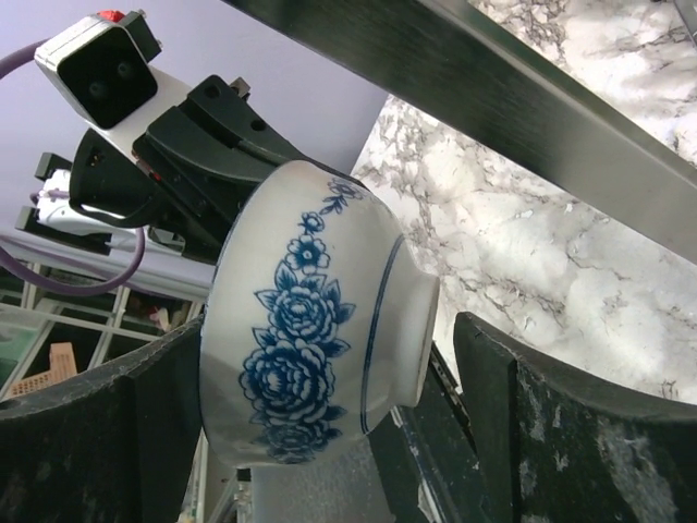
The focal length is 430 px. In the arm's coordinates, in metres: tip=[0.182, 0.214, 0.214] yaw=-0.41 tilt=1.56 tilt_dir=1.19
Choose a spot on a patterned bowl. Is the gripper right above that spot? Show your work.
Patterned bowl: pixel (320, 309)
Going straight down, the gripper lands at: (670, 415)
Error right in the picture ≈ 0.023 m (measured parallel to the ground, though from here the point appears left of the landing spot)
Error up in the picture ≈ -0.014 m (measured parallel to the ground, though from here the point appears above the landing spot)
Picture right, in the arm's axes = (cos(yaw), sin(yaw)) = (cos(-0.41), sin(-0.41)) = (0.917, -0.399)
Picture up, in the arm's axes = (-sin(yaw), cos(yaw)) = (0.399, 0.917)
Move = error right × picture right + error up × picture up = 0.023 × (0.917, -0.399) + (-0.014) × (0.399, 0.917) = (0.016, -0.022) m
New position = tip + move = (0.182, 0.214) + (0.016, -0.022) = (0.198, 0.192) m
Distance to move = √(0.016² + (-0.022)²) = 0.027 m
Lined up (within 0.02 m)? 0.027 ≥ 0.02, so no
